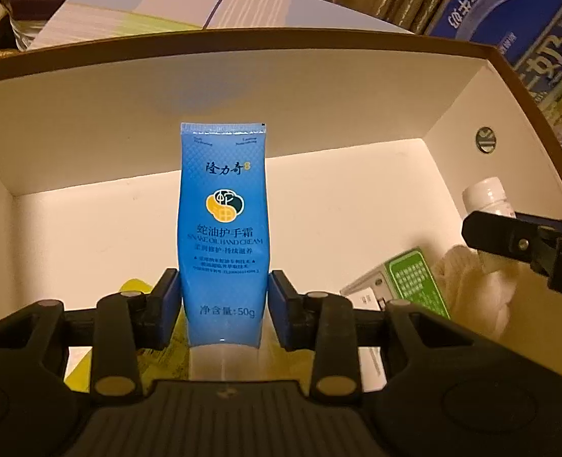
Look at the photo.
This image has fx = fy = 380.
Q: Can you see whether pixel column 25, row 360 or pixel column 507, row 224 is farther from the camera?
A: pixel column 507, row 224
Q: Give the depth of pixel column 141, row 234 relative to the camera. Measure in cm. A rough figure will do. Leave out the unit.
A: 22
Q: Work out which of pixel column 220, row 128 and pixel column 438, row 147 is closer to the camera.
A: pixel column 220, row 128
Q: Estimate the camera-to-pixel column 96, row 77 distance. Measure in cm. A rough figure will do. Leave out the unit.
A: 14
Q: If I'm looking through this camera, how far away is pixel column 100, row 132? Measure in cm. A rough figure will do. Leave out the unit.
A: 18
